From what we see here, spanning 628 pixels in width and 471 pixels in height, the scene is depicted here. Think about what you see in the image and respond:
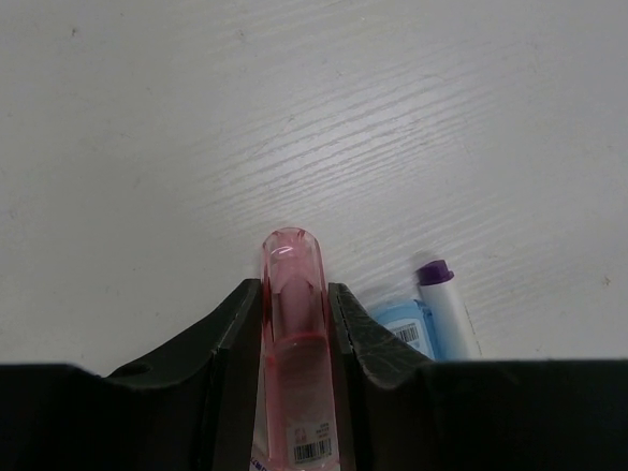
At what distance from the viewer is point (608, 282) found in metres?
0.160

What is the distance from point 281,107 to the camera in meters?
0.156

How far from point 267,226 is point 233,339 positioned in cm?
6.8

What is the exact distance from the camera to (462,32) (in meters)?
0.162

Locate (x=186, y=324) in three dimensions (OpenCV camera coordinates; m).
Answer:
(-0.046, 0.032, 0.151)

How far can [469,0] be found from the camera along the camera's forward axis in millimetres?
163

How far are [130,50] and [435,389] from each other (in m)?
0.166

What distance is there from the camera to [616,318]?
0.522 feet

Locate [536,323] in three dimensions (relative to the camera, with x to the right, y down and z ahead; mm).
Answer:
(84, 33, 157)

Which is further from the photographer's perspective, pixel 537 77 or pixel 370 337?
pixel 537 77

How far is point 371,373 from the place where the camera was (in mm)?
67

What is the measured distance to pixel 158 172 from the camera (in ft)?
0.502

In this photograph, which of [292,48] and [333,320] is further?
[292,48]

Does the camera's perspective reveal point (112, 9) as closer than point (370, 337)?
No

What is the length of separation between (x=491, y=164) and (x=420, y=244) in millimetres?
41

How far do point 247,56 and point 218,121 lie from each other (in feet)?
0.089

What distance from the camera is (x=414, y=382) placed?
38 mm

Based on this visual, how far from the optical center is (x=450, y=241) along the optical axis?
0.157m

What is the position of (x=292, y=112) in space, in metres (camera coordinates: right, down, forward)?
(-0.008, -0.046, 0.157)

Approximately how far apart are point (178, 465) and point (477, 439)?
4.8 cm
